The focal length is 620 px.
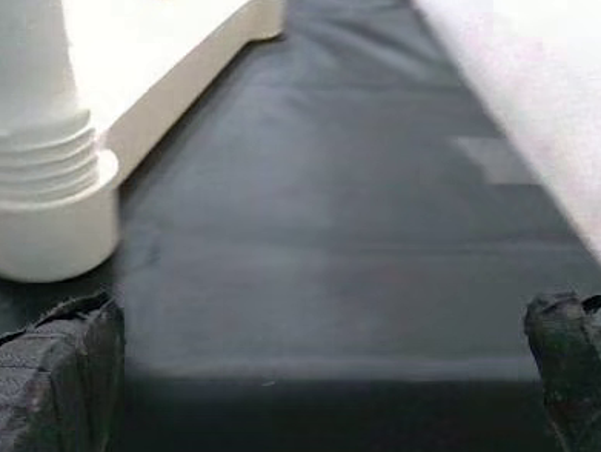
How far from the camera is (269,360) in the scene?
0.723 ft

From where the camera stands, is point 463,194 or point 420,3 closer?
point 463,194

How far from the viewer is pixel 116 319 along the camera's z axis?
9.9 cm

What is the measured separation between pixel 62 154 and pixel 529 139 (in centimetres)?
30.9

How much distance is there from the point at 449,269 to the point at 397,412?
7.3 cm

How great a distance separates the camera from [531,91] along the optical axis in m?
0.423

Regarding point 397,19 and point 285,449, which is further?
point 397,19

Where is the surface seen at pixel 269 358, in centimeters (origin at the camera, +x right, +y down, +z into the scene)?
(-1.1, 4.8, 22.1)

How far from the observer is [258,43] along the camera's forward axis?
1.716 feet

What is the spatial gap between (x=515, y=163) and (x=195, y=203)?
18.7 centimetres

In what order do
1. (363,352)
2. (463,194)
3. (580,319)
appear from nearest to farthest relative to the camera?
(580,319) < (363,352) < (463,194)

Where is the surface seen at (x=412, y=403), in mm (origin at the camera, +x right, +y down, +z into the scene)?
(41, 65, 225)

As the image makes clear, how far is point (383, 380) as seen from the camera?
8.74 inches

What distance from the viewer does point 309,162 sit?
0.359m

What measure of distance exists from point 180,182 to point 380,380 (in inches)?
6.32

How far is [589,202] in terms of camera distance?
34.6cm

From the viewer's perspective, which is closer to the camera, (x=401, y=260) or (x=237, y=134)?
(x=401, y=260)

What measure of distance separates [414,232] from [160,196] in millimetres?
127

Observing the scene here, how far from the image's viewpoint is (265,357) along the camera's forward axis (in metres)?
0.221

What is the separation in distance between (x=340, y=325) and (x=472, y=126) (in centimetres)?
22.6

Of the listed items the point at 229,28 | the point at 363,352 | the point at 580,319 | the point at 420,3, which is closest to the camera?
the point at 580,319

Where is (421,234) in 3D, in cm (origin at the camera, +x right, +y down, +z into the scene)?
(5.7, 0.4, 29.6)

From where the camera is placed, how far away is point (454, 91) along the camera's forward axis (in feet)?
1.525
